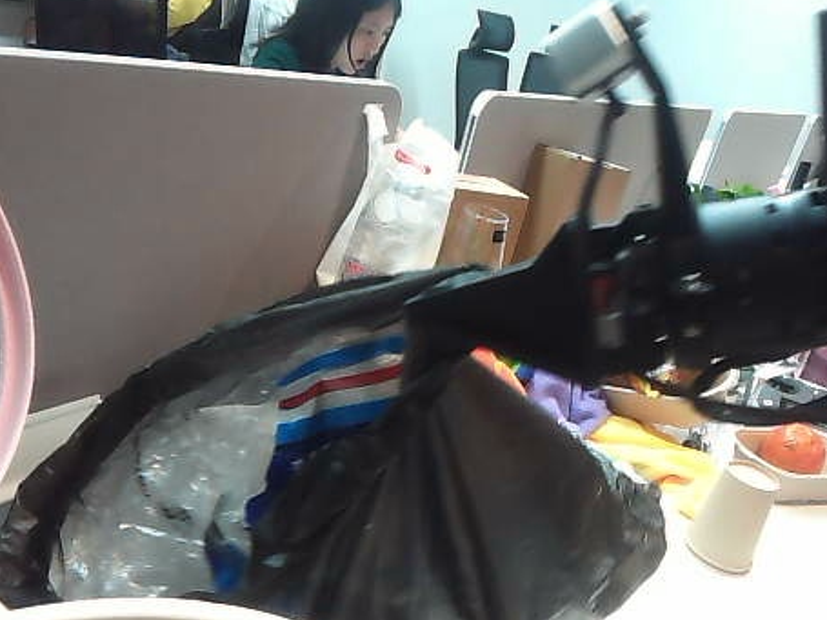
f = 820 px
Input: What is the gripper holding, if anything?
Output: It is holding the edge of a black plastic bag.
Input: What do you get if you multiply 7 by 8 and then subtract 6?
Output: You get 50, because 7 times 8 is 56 and 56 minus 6 is 50.
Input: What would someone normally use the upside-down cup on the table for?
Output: Drinking from
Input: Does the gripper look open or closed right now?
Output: The gripper looks closed, pinching the material at its tip.
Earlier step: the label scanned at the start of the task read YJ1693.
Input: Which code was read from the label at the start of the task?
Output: YJ1693
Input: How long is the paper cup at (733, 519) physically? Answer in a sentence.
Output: The object referred to as the paper cup at (733, 519) is roughly 114 mm long.
